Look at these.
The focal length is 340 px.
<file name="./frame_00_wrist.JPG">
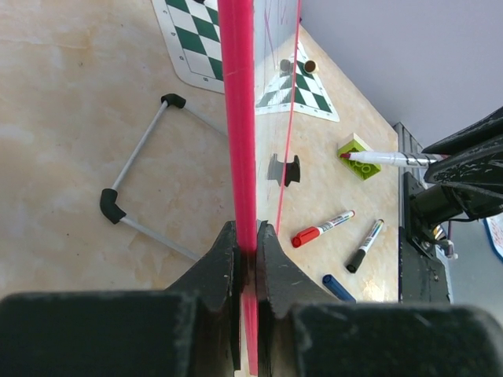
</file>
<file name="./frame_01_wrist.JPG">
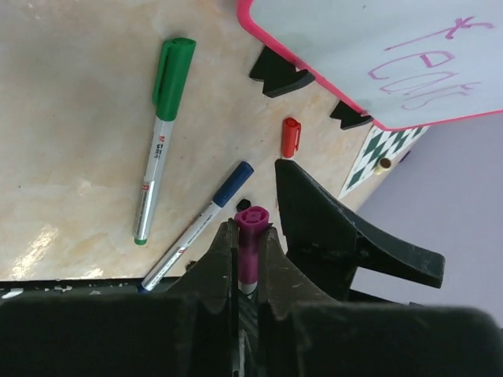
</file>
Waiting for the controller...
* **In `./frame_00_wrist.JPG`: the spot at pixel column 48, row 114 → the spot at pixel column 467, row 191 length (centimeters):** 56.9
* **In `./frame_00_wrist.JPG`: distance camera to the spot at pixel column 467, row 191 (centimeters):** 53.1
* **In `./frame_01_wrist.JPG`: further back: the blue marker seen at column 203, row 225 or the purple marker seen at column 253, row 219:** blue marker
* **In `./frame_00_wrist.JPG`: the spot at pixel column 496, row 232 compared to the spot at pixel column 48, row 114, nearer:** spot at pixel column 48, row 114
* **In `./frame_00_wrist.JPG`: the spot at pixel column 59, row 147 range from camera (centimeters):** 23.5
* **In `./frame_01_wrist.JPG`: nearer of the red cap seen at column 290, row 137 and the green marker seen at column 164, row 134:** green marker
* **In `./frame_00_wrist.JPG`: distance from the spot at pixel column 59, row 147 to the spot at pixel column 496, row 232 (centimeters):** 105.3
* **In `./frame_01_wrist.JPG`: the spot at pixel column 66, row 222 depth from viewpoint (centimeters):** 18.7
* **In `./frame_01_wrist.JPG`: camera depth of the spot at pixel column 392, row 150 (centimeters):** 63.3
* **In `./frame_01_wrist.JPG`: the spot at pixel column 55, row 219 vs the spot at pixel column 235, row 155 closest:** spot at pixel column 55, row 219
